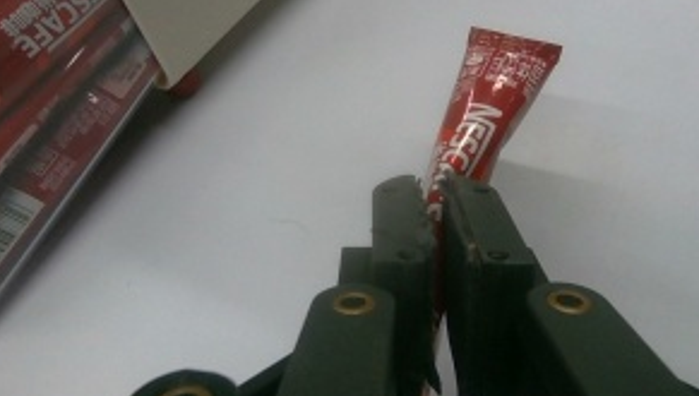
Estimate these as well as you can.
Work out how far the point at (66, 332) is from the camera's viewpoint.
Depth: 16.7 centimetres.

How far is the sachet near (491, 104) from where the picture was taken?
I'd say 12.8 centimetres.

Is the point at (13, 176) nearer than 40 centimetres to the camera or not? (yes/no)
Yes

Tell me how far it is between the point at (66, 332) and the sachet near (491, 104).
About 14.4 centimetres, straight-line.

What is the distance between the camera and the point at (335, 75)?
About 21.8 centimetres from the camera.

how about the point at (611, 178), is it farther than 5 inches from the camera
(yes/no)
Yes

